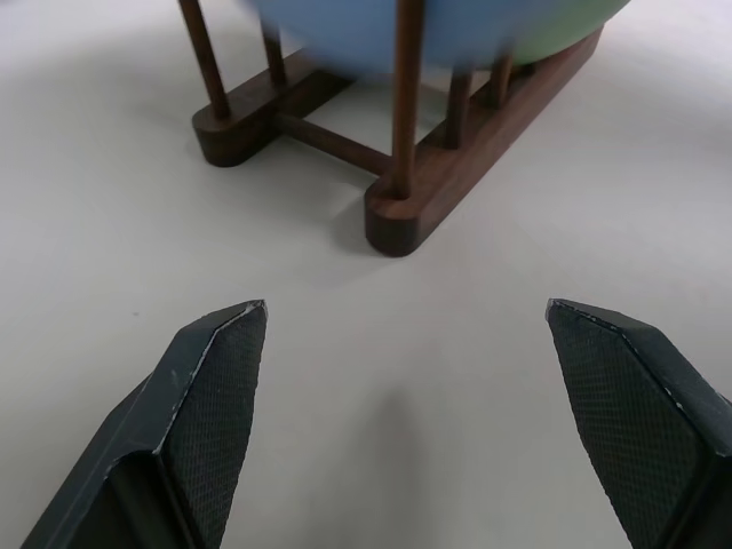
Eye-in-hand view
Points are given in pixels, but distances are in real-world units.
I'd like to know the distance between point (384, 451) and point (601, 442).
5.9 centimetres

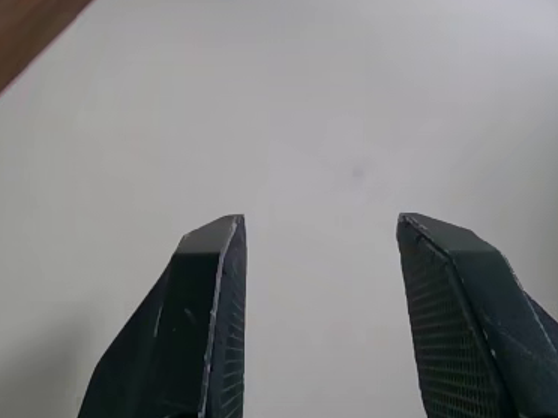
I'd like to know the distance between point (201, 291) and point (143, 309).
0.7 centimetres

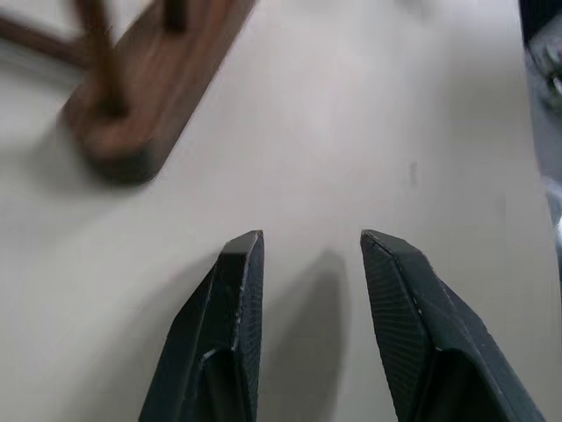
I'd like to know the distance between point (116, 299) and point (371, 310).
6.5 centimetres

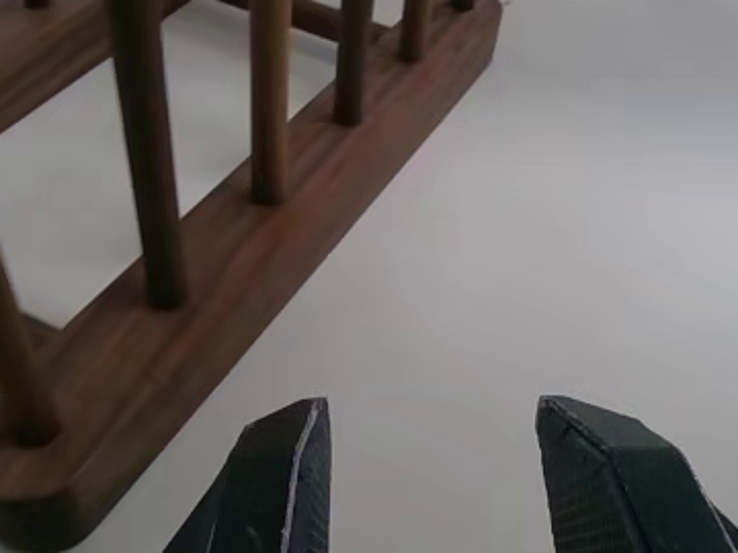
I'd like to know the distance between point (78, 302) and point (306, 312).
5.1 centimetres

